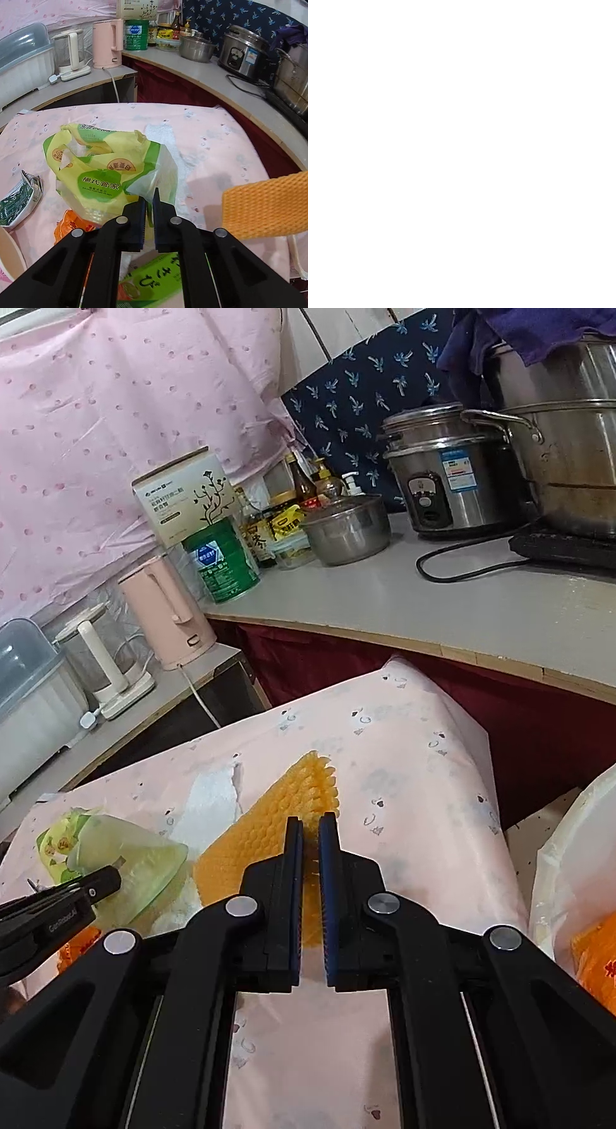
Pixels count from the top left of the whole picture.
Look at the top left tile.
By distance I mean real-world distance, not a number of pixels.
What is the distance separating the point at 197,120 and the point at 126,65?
0.57m

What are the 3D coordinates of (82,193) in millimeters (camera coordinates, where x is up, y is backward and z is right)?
(-32, -105, -58)

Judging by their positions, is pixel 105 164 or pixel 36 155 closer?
pixel 105 164

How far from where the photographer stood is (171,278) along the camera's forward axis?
0.353 feet

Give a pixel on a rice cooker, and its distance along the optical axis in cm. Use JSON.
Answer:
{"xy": [243, 54], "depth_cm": 44.3}

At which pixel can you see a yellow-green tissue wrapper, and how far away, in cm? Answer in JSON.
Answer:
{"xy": [99, 166], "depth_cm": 11.2}

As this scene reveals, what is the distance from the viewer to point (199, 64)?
55.4 centimetres

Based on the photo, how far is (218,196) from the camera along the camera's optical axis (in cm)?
20.0

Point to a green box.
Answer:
(151,279)

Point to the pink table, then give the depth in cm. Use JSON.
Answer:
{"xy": [208, 132], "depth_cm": 28.7}

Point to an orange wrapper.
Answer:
(70, 227)

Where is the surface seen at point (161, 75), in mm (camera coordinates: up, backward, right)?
(330, -547, 32)

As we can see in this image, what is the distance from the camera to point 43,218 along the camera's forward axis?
0.15m

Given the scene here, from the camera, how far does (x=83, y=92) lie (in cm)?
46.3

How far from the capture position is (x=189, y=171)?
225 mm

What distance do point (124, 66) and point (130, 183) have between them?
66.0 centimetres

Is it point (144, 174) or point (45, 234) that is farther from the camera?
point (45, 234)

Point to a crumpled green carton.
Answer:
(16,203)

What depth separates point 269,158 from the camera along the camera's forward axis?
0.35 meters

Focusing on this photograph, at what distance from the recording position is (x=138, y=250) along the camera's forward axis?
62 mm

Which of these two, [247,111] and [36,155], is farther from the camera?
[247,111]

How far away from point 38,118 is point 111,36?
0.46m

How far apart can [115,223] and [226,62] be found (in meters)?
0.75
